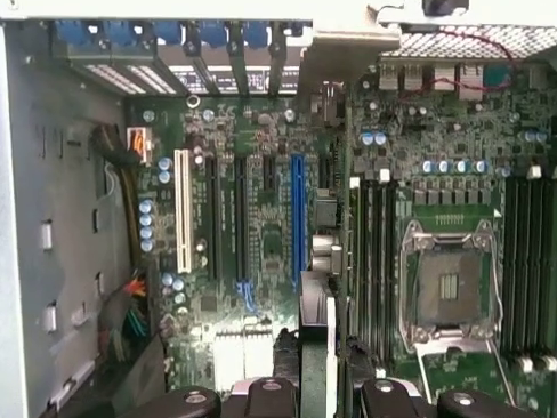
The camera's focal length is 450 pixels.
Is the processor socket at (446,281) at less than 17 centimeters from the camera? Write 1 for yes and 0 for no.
0

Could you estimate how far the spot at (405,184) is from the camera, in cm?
33.3 centimeters.

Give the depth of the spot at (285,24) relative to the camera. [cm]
21.1 centimeters.

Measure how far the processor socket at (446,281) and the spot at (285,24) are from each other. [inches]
9.0 inches.

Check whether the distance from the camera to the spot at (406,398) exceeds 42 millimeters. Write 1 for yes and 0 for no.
1

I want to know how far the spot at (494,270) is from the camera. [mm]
338 millimeters.

